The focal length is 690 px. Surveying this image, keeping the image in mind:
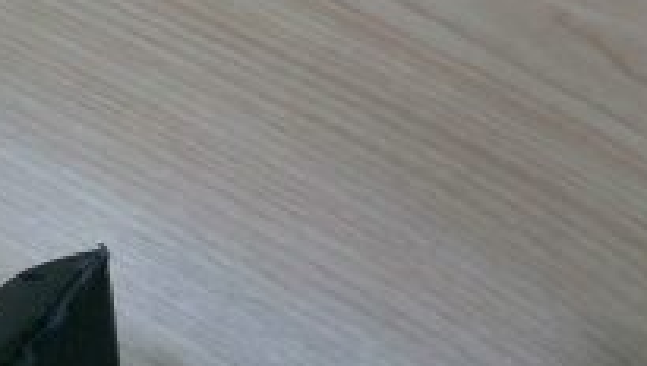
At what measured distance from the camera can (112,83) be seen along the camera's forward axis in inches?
5.31

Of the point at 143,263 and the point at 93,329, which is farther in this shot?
the point at 143,263

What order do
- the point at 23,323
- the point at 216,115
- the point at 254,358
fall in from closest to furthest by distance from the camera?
the point at 23,323, the point at 254,358, the point at 216,115

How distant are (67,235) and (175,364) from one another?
3.1 cm

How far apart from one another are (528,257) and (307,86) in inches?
2.07

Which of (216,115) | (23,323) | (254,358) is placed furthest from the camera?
(216,115)

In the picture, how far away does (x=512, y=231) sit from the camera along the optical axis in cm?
11.9

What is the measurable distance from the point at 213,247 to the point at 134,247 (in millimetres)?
14

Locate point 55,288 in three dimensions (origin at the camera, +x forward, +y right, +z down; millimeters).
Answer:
(78, -30, 12)

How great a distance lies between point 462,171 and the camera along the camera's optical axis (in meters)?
0.125

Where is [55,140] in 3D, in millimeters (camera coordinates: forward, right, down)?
(129, -49, -8)

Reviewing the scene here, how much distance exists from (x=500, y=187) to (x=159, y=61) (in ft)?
0.229

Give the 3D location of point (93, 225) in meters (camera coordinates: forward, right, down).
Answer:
(0.121, -0.040, 0.008)

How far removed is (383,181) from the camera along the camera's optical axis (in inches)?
4.88

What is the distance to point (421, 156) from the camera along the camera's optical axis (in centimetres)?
12.7

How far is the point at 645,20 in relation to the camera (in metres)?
0.142

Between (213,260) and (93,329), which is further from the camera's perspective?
(213,260)

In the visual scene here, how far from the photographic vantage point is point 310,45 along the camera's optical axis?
13.9 cm

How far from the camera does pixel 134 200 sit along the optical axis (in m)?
0.123

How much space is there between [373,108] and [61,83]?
60mm

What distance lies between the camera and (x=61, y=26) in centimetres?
14.2

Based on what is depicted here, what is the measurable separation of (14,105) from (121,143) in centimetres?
2.3
